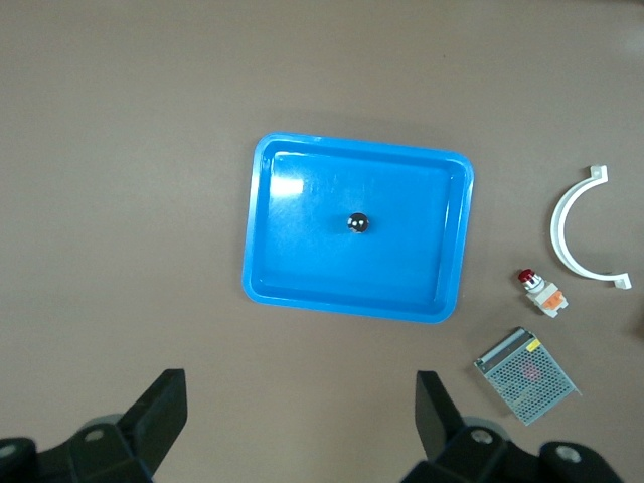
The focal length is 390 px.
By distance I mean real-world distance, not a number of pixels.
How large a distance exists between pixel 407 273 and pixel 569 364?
311mm

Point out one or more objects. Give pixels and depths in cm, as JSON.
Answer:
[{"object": "capacitor", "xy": [356, 222], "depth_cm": 57.2}]

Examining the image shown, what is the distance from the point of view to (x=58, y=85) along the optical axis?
0.612 m

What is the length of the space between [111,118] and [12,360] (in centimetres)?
43.8

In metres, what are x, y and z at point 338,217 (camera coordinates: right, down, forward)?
(0.021, -0.045, 0.624)

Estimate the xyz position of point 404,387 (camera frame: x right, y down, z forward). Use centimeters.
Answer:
(13.1, 23.6, 64.5)

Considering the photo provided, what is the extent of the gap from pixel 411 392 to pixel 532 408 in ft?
0.614

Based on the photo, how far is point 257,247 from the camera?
0.610 meters

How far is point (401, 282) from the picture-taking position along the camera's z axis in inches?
24.78

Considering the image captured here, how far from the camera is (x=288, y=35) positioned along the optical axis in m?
0.603

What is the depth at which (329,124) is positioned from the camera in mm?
613

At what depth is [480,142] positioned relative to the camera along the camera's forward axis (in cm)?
61.2

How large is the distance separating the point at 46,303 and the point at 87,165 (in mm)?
239

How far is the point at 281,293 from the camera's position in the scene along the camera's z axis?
0.619 metres

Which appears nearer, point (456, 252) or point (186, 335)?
point (456, 252)

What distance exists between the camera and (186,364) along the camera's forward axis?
0.647m
